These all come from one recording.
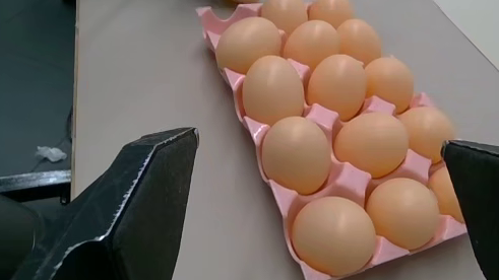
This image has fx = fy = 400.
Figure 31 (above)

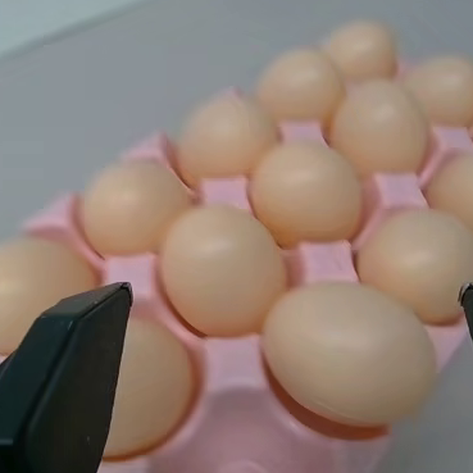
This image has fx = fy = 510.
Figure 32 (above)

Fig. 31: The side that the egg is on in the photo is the right.
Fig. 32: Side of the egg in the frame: right.
